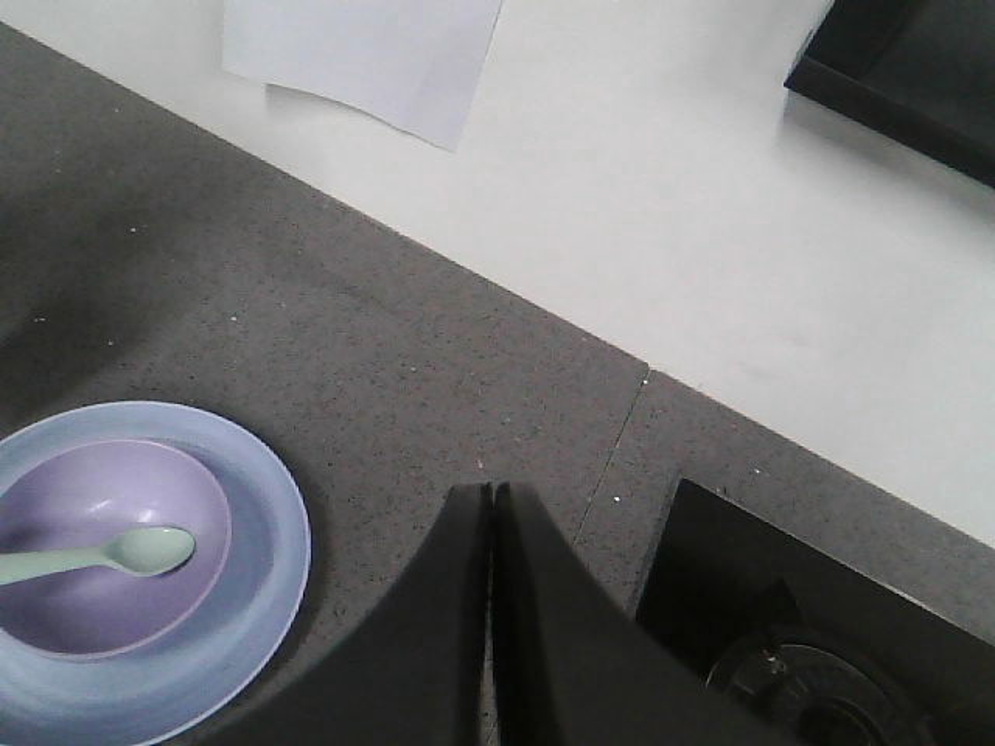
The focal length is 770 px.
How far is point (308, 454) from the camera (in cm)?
56.9
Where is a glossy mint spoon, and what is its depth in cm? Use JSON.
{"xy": [150, 550], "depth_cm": 48.4}
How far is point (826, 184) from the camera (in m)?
0.560
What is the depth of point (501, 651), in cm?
10.1
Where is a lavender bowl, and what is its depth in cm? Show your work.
Pixel: (98, 490)
Edge pixels: (115, 440), (115, 653)
Span in pixels = 653 - 440 = 213 px
Real span: about 12.8 cm
Distance = focal length * real span / span in pixels = 770 * 12.8 / 213 = 46.3 cm
